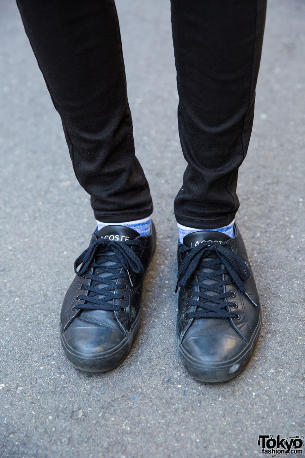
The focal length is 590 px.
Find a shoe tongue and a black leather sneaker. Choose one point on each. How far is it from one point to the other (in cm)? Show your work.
Shoe tongue: pixel (204, 237), depth ≈ 77.7 cm
Black leather sneaker: pixel (215, 305), depth ≈ 73.4 cm
Gap across the image ≈ 8.4 cm
Depth gap = 77.7 - 73.4 = 4.3 cm
Distance = √(gap across the image² + depth gap²) = √(8.4² + 4.3²) = 9.4 cm
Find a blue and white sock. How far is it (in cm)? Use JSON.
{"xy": [191, 230], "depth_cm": 79.3}
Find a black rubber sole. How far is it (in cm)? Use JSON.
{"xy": [220, 368], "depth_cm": 69.4}
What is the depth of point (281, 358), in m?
0.737
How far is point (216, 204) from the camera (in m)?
0.761
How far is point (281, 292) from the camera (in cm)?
82.2
